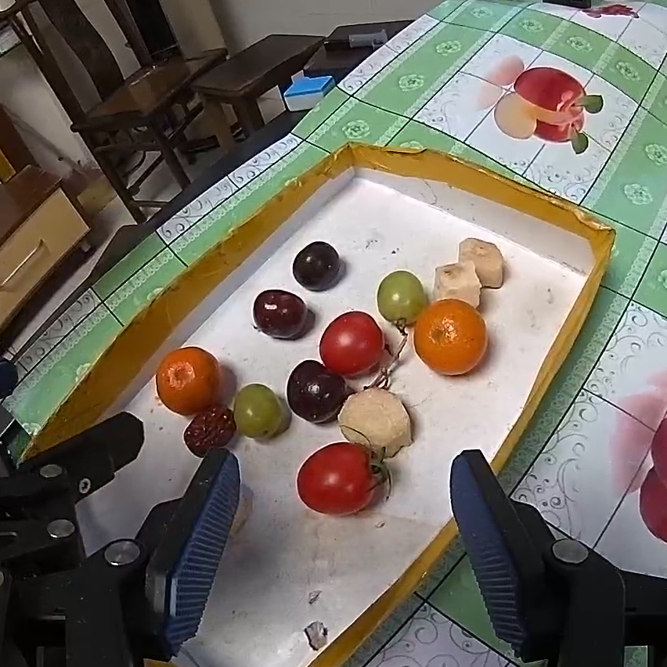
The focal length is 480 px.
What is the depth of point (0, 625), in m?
0.05
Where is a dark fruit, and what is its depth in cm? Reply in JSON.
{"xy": [318, 267], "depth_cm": 26.9}
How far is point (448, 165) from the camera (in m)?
0.27
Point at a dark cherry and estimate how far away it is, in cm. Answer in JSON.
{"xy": [279, 313], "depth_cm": 25.1}
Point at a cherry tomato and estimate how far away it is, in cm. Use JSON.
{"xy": [352, 344], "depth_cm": 23.1}
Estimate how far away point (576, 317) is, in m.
0.20
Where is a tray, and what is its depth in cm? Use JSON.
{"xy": [296, 567], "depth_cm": 19.6}
